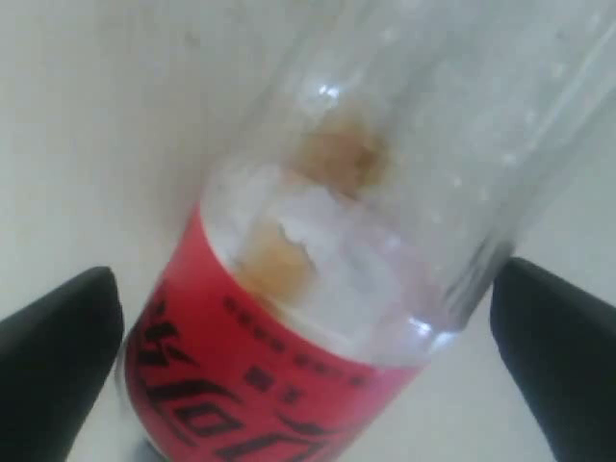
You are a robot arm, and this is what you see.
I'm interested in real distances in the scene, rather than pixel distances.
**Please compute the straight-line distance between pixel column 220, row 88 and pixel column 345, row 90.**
~32 mm

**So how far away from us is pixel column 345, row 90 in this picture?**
~119 mm

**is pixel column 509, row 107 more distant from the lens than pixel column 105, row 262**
No

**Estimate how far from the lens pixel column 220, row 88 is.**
~123 mm

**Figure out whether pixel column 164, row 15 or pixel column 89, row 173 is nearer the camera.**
Pixel column 164, row 15

